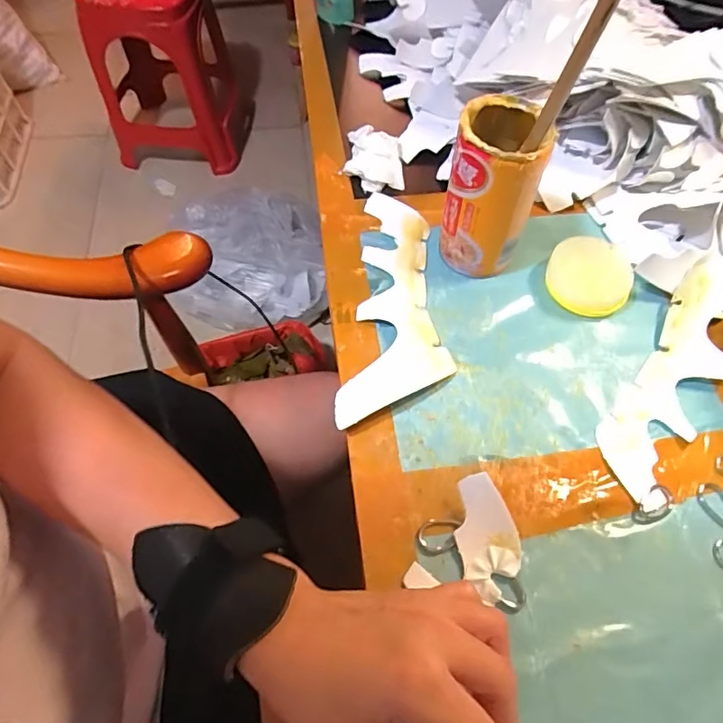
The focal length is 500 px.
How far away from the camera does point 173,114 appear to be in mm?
1609

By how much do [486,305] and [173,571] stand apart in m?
0.285

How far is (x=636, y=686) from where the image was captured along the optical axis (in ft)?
0.851

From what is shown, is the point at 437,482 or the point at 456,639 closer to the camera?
the point at 456,639

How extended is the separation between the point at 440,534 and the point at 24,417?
237 mm

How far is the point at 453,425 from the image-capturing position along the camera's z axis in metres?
0.349

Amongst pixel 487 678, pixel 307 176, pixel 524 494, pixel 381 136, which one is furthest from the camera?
pixel 307 176

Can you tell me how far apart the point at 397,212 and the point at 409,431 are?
8.18 inches

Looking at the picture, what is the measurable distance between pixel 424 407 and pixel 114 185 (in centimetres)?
147.7

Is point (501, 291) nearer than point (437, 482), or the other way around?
point (437, 482)

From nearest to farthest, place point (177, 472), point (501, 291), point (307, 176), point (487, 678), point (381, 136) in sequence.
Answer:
point (487, 678) < point (177, 472) < point (501, 291) < point (381, 136) < point (307, 176)

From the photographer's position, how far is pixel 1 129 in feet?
4.540

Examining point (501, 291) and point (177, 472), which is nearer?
point (177, 472)

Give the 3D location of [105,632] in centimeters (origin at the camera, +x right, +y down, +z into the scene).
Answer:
(-15.4, 16.7, 32.5)

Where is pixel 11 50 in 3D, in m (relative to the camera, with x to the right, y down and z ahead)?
(-0.940, -0.848, 1.476)

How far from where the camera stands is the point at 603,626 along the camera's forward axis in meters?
0.274

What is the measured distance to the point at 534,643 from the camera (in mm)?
277

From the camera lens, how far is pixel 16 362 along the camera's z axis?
28.0 centimetres

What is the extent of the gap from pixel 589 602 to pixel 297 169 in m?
1.583

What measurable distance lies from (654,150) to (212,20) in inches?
53.43

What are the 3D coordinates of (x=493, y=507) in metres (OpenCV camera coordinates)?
(0.085, 0.091, 0.305)

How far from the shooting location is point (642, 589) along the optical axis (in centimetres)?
28.5

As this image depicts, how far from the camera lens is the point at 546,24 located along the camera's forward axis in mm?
405
